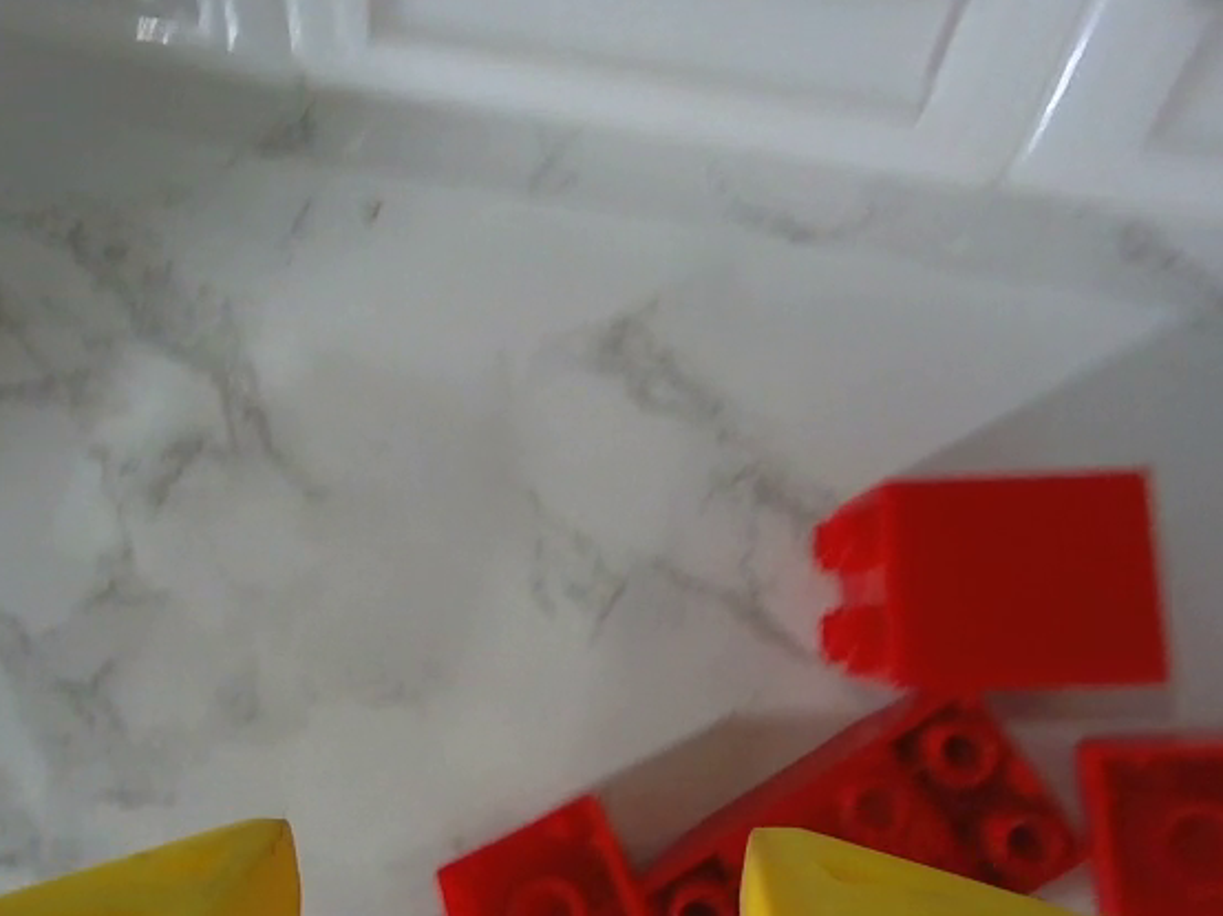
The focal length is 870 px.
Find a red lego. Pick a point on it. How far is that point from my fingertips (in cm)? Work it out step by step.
Where the fingertips would meet: at (521, 870), depth ≈ 9.3 cm
Red lego: at (990, 581), depth ≈ 12.7 cm
Ahead = object depth − fingertip depth = 12.7 − 9.3 = 3.4 cm
Right of the fingertips ≈ 6.9 cm
Down from the fingertips ≈ -2.9 cm
Total distance = √(ahead² + right² + down²) = √(3.4² + 6.9² + (-2.9)²) = 8.2 cm
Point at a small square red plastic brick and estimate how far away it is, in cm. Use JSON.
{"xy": [1151, 791], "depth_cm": 12.9}
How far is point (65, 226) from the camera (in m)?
0.189
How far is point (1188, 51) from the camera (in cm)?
11.8
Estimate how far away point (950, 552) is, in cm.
12.8
